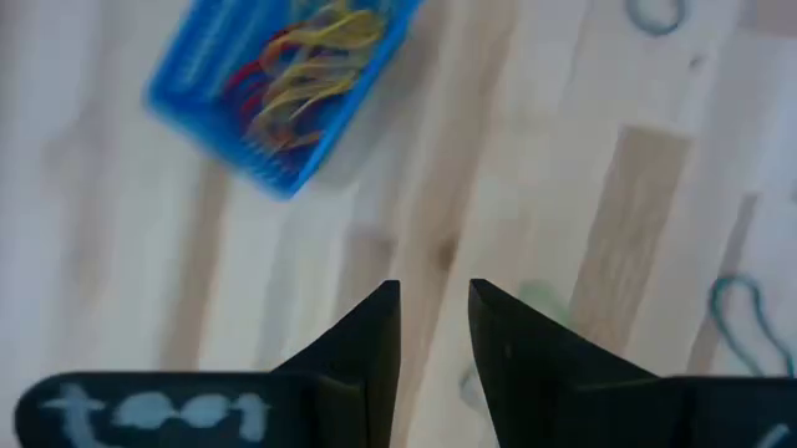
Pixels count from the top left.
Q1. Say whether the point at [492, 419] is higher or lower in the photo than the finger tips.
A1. Lower.

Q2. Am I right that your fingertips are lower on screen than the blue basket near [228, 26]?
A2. Yes.

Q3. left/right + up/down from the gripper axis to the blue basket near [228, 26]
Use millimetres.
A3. Left: 123 mm, up: 90 mm.

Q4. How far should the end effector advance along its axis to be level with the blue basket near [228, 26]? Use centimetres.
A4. Around 19.1 cm.

